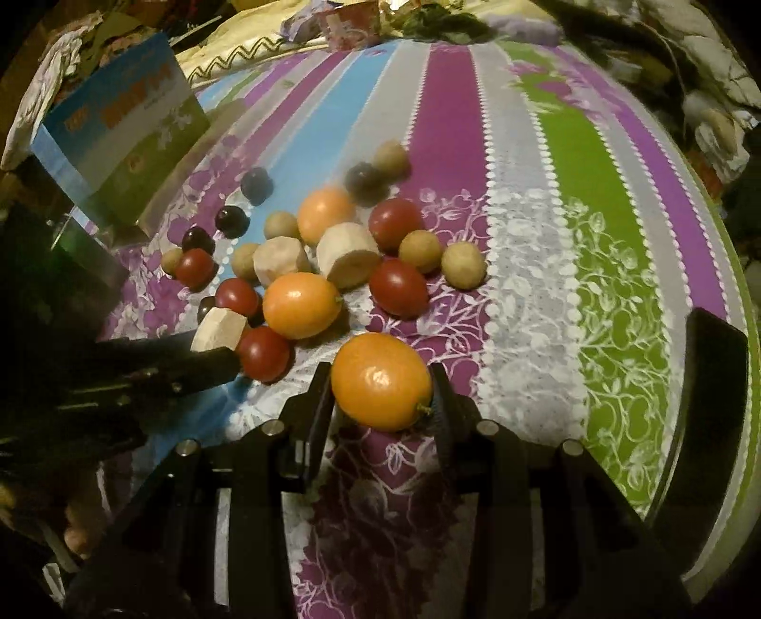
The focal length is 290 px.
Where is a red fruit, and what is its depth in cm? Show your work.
Location: (397, 284)
Edge pixels: (377, 267), (423, 313)
Span in pixels = sqrt((423 - 377)**2 + (313 - 267)**2) = 65 px
Actual span ~ 3.1 cm
Depth = focal length * actual span / span in pixels = 290 * 3.1 / 65 = 13.8 cm
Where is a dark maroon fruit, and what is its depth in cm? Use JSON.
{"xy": [196, 237], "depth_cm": 19.2}
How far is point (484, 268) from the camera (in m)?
0.14
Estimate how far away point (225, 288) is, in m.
0.15
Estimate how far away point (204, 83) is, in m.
0.52
